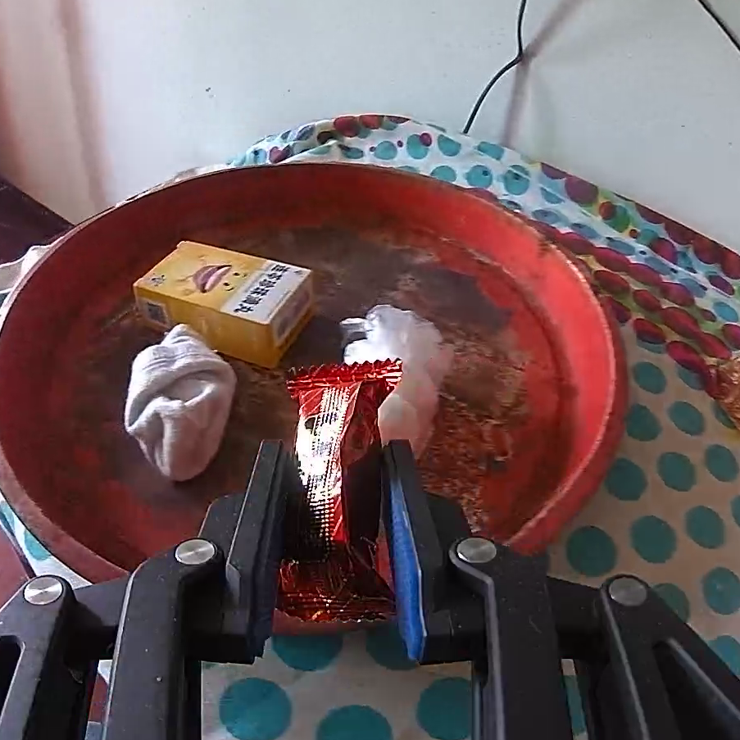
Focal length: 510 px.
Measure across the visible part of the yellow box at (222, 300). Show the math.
True size ~ 9.5 cm
Edge pixels: (139, 278), (305, 323)
Apparent size = sqrt((305 - 139)**2 + (323 - 278)**2) = 172 px
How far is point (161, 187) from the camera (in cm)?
33.9
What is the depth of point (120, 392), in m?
0.241
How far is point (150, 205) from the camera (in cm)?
33.4
